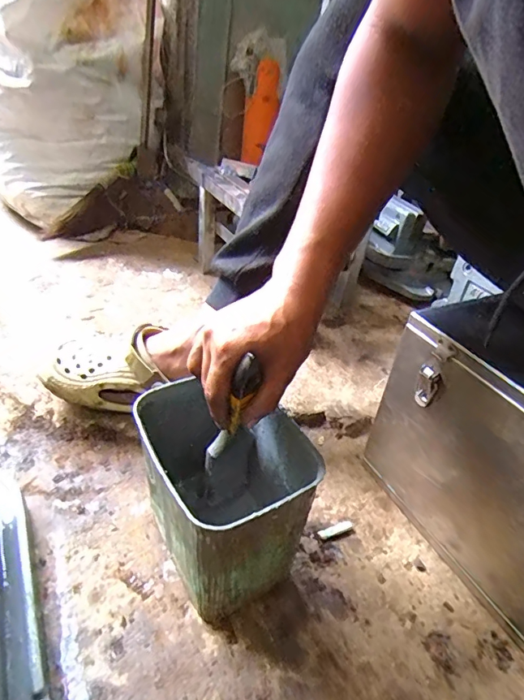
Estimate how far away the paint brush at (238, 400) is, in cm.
38.1
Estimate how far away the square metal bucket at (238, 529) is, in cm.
41.9
